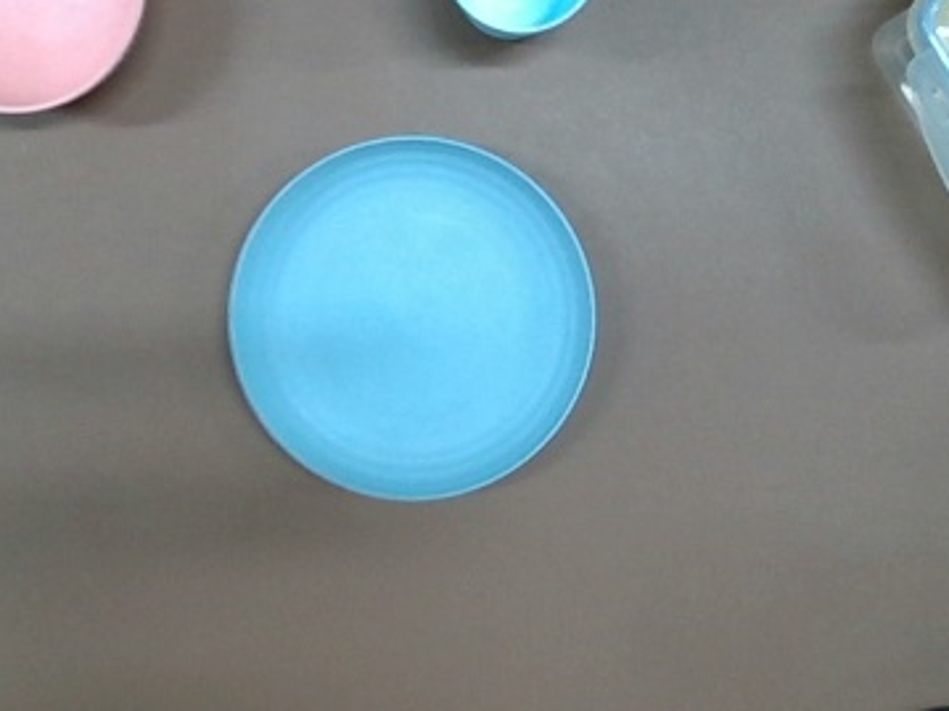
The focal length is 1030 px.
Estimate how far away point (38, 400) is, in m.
0.591
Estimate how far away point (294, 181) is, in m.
0.555
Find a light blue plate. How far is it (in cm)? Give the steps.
Position in the image: (408, 292)
Opposite edges: (231, 318), (593, 318)
Apparent size = 593 − 231 = 362 px
Actual size ≈ 20.3 cm
Distance = focal length × actual size ÷ apparent size = 1030 × 20.3 ÷ 362 = 57.8 cm
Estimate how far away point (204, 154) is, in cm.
57.2
